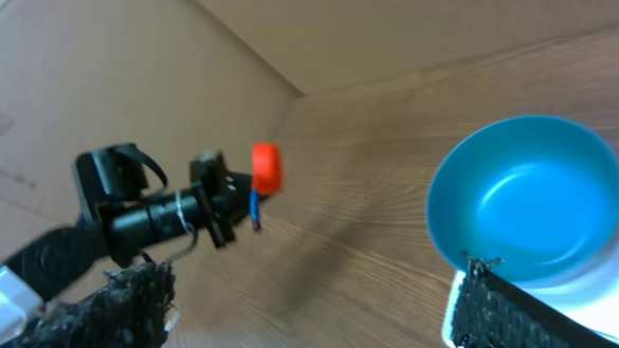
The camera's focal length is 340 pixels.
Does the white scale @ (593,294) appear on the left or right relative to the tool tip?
Right for the white scale @ (593,294).
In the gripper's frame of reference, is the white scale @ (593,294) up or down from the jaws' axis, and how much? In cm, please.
It's 15.8 cm down in the gripper's frame.
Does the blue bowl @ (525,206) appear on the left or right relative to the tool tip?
Right for the blue bowl @ (525,206).
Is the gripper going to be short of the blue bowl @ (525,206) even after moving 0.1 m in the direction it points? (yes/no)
Yes
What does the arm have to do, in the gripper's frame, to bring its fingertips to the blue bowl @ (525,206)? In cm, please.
You'd move 21.3 cm right, 12.3 cm down and 23.0 cm forward.
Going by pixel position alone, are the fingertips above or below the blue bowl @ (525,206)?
The fingertips appear below the blue bowl @ (525,206) in the photo.
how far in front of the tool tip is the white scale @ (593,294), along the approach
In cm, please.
Close to 14.6 cm.
